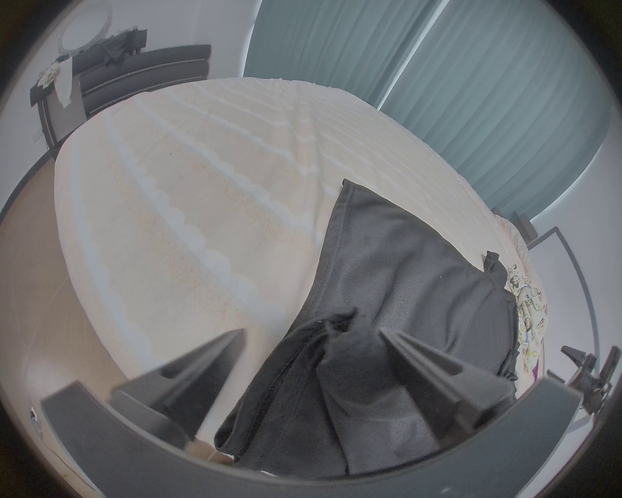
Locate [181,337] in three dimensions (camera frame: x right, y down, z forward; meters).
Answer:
(-0.080, 0.056, 0.082)

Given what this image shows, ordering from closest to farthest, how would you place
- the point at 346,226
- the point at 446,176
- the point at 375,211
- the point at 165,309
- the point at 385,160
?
the point at 165,309 < the point at 346,226 < the point at 375,211 < the point at 385,160 < the point at 446,176

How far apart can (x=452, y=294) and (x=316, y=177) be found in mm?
236

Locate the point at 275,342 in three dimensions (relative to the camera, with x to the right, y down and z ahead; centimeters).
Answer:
(-2.3, 6.2, 10.1)

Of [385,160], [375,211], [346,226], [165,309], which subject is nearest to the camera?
[165,309]

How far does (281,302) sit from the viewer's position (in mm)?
115

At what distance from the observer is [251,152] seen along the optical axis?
189 millimetres

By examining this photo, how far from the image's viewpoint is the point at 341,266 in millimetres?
137

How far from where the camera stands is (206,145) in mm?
171

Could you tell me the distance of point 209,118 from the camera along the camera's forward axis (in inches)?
8.17

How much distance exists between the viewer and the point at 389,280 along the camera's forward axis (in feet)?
0.484

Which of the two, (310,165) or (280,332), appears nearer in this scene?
(280,332)

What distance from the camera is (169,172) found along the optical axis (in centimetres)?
13.3

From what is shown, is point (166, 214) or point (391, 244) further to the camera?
point (391, 244)

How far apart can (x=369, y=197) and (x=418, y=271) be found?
0.106 m

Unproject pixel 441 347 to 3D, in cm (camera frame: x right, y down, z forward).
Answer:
(13.7, 10.3, 13.2)

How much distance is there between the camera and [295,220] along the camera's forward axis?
155 millimetres

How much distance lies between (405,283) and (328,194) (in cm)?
13.0

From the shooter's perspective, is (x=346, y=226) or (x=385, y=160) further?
(x=385, y=160)

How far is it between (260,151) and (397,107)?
151.2 cm

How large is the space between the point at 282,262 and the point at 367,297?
74 millimetres

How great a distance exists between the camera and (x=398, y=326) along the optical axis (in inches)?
5.04

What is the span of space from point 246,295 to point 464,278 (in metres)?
0.313
